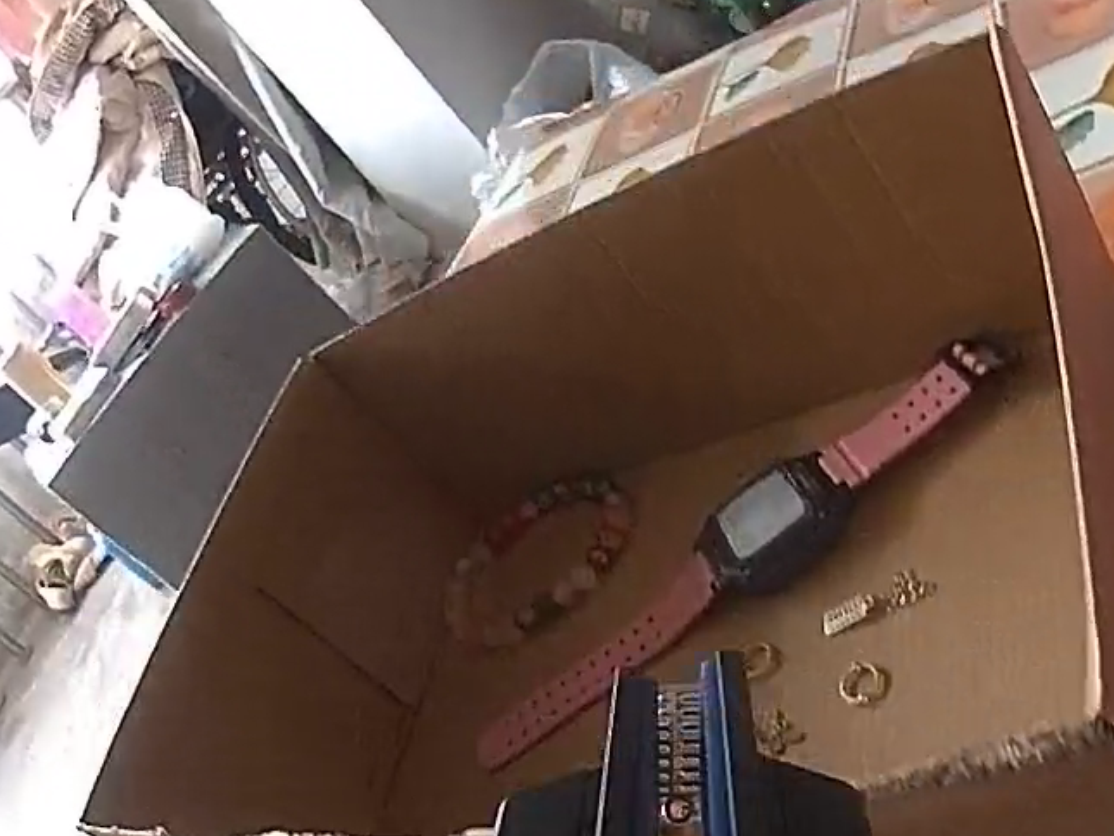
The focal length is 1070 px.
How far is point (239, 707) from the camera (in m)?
0.35
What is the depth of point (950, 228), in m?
0.33
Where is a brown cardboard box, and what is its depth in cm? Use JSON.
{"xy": [724, 315], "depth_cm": 37.3}
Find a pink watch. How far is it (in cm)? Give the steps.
Pixel: (781, 524)
Edge pixels: (478, 759), (1006, 348)
Span in the image = √((1006 − 478)² + (759 − 348)²) = 669 px
Real span ≈ 23.4 cm
Depth = focal length × real span ÷ span in the image = 1070 × 23.4 ÷ 669 = 37.4 cm
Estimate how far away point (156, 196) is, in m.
1.77
